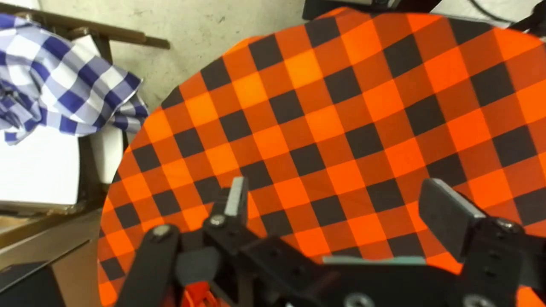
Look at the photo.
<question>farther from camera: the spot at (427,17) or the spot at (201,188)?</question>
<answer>spot at (201,188)</answer>
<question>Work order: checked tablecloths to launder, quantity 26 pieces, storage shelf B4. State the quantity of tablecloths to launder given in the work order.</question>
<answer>The work order lists 26 pieces.</answer>
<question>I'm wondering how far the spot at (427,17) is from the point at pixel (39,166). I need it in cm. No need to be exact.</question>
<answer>98</answer>
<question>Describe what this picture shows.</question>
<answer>A dark gripper is held above a rounded surface covered in an orange and black checked cloth, with a blue and white checked cloth off to the left.</answer>
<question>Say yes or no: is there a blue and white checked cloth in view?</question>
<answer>Yes, there is.</answer>
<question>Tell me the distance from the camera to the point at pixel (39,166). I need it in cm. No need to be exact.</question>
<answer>86</answer>
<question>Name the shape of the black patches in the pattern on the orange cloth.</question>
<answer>Roughly square or diamond-shaped</answer>
